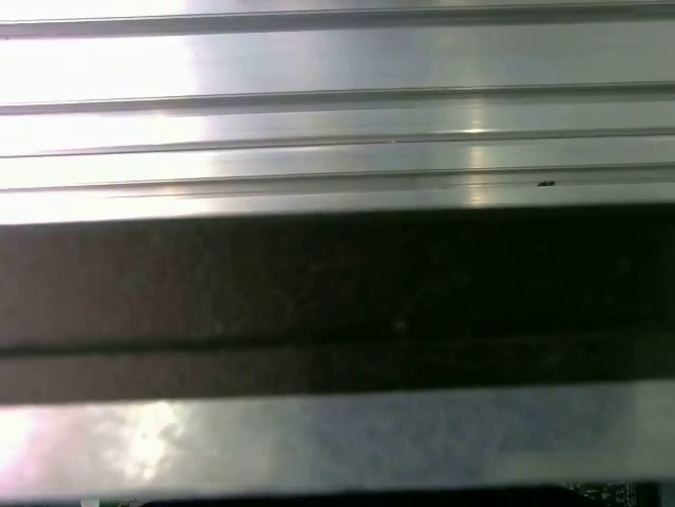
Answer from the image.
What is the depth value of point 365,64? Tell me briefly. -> Looks like 20.3cm.
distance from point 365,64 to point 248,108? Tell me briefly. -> The distance is about 6.1cm.
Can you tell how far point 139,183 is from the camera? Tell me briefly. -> Looks like 20.5cm.
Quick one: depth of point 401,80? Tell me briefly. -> Its depth is about 20.4cm.
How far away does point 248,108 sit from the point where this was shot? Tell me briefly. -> Close to 20.5cm.
